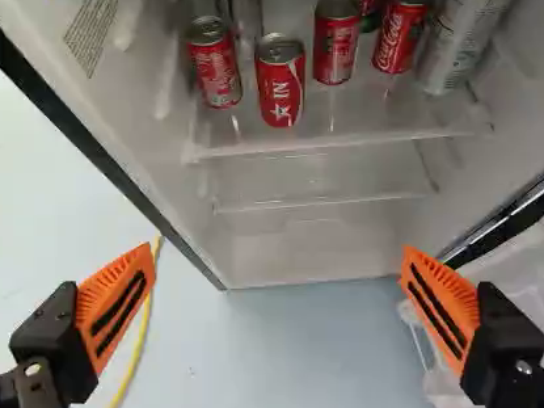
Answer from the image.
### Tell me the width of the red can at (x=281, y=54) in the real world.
about 53 millimeters

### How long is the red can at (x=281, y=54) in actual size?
about 107 millimeters

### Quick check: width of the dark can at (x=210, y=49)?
about 51 millimeters

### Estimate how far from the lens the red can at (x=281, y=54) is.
about 336 millimeters

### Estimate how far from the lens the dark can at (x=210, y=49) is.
about 357 millimeters

